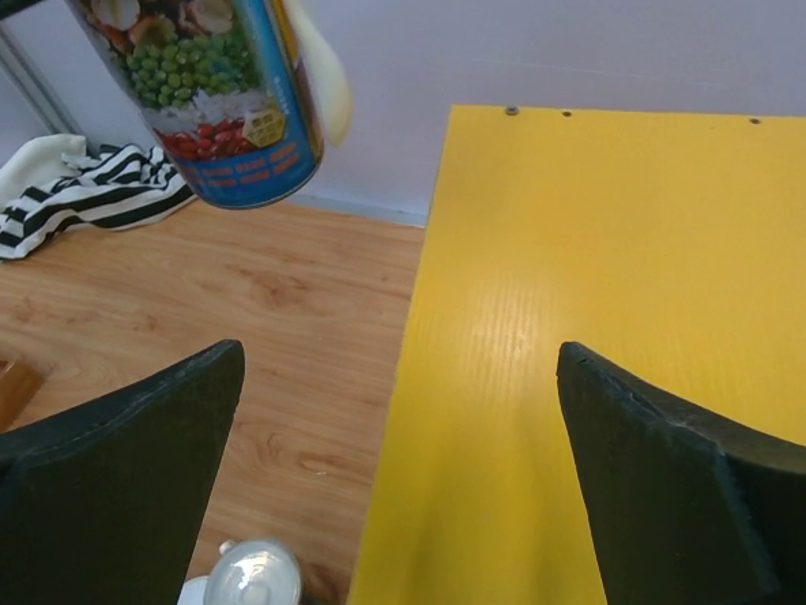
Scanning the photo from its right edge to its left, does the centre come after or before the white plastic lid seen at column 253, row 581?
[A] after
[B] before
[B] before

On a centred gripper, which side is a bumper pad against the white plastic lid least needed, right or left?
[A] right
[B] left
[A] right

